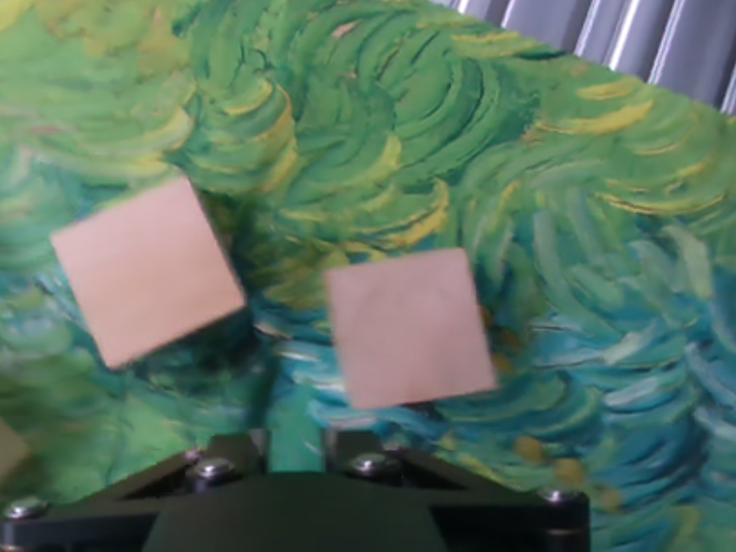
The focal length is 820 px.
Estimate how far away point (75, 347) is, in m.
0.382
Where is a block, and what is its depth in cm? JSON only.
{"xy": [404, 304], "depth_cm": 33.2}
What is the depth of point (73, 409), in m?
0.381
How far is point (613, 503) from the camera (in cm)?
39.0
